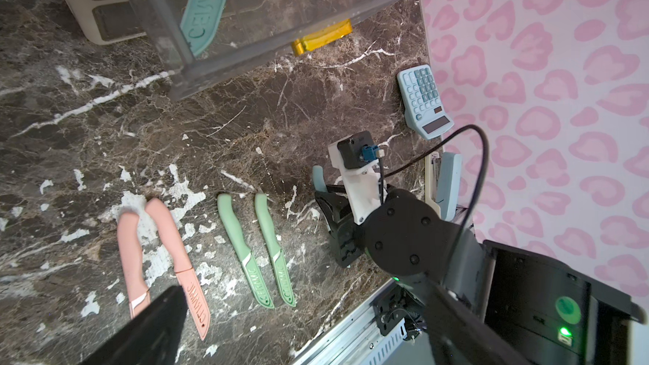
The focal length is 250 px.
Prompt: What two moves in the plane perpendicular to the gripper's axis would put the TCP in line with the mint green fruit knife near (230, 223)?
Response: left by 3.7 in, down by 4.8 in

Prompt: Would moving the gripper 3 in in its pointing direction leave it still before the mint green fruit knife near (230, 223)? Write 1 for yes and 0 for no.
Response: 1

